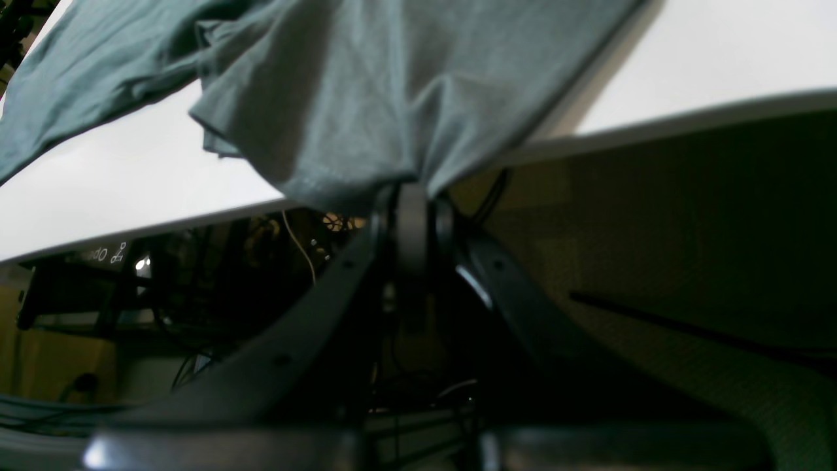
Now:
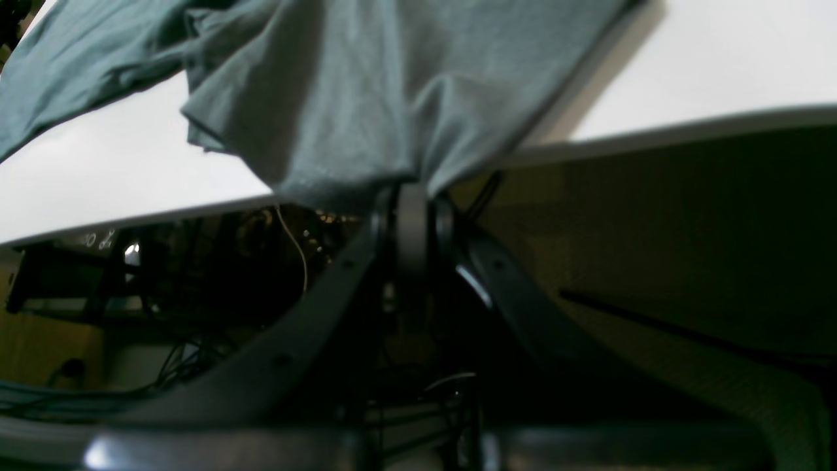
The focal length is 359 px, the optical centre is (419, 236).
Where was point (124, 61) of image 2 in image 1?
[136, 74]
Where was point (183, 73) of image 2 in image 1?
[197, 83]
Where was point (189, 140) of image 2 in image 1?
[205, 147]
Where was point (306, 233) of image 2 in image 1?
[313, 242]
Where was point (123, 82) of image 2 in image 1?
[135, 94]
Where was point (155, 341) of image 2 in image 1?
[166, 354]
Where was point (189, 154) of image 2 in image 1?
[203, 162]
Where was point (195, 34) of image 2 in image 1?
[206, 44]
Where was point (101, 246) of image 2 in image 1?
[112, 260]
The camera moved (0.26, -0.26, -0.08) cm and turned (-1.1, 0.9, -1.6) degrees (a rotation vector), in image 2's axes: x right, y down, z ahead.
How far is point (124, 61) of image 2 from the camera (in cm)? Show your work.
In image 1: (136, 74)
Lens distortion: small
With the camera's turn undone = (136, 74) rotated by (1.1, -0.9, 1.6) degrees = (129, 55)
Parallax in y = 55 − 61 = -6 px, too small to triangulate
Depth ≈ 20.1 cm
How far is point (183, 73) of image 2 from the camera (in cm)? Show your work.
In image 1: (197, 83)
Lens distortion: small
With the camera's turn undone = (197, 83) rotated by (1.1, -0.9, 1.6) degrees = (192, 67)
Parallax in x = 192 − 183 = 9 px, too small to triangulate
Depth ≈ 18.7 cm
